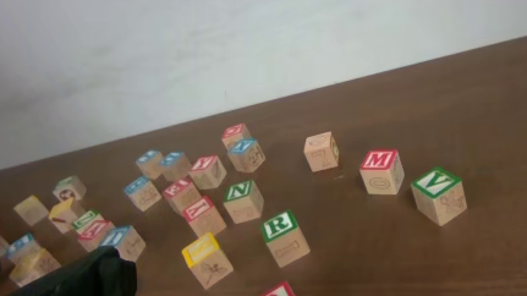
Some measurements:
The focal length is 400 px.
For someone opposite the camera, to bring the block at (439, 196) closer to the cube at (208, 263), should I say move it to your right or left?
right
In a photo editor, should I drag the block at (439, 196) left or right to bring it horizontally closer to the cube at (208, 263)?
left
